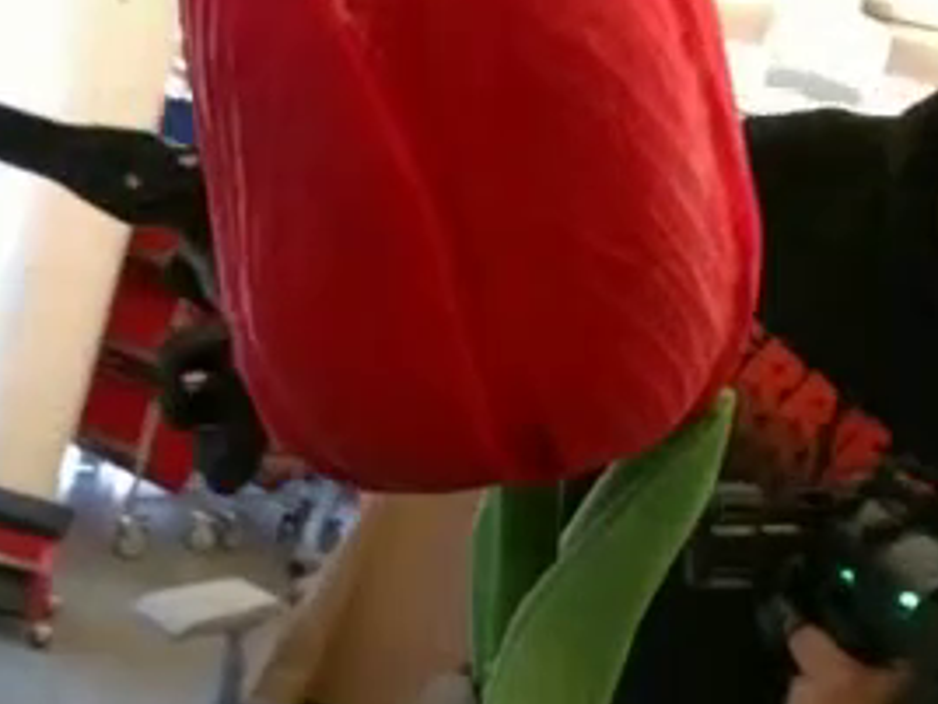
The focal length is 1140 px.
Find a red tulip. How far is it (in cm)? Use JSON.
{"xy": [449, 19], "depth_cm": 7.3}
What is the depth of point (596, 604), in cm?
8.3
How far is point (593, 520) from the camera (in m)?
0.084
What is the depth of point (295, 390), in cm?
8.3
